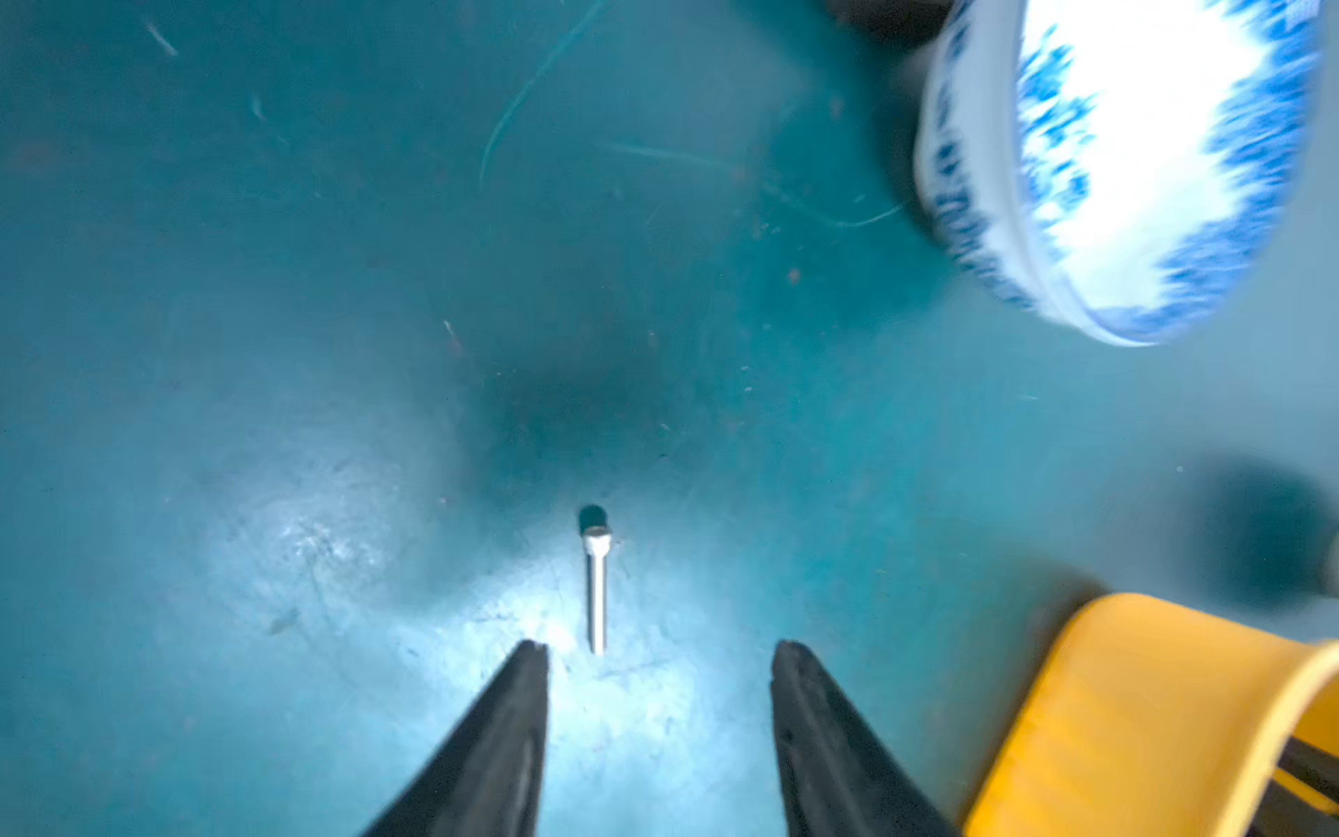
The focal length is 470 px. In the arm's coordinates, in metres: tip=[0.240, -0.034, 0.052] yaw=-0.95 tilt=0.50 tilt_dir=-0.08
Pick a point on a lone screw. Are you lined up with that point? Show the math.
Lone screw: at (597, 590)
Going straight down, the gripper lands at: (614, 577)
Gap right in the image: about -0.005 m
Gap up in the image: about -0.002 m
Image right, in the arm's axes = (cos(yaw), sin(yaw)) = (cos(-0.95), sin(-0.95)) = (0.582, -0.813)
Image up, in the arm's axes = (-sin(yaw), cos(yaw)) = (0.813, 0.582)
Move = gap right * image right + gap up * image up = -0.005 * (0.582, -0.813) + (-0.002) * (0.813, 0.582) = (-0.005, 0.003) m
New position = tip + move = (0.240, -0.034) + (-0.005, 0.003) = (0.235, -0.031) m
Distance to move = sqrt((-0.005)^2 + 0.003^2) = 0.006 m
Lined up (within 0.02 m)? 0.006 < 0.02, so yes
